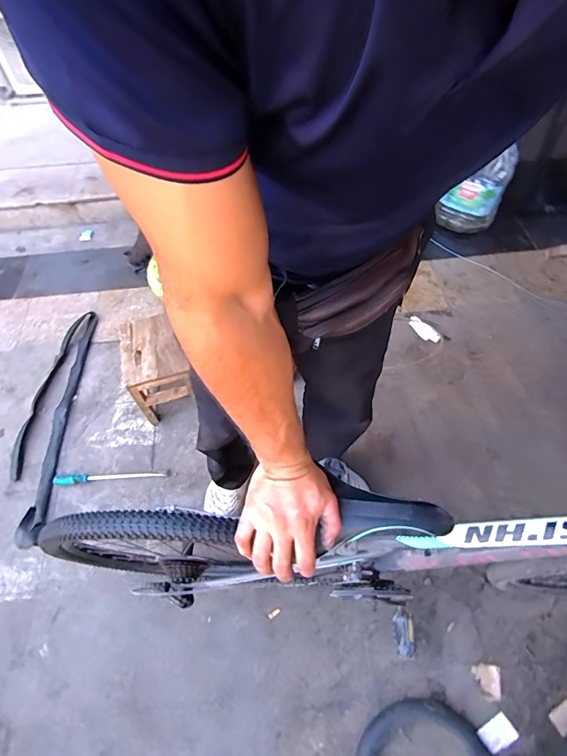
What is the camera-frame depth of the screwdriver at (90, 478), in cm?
134.9
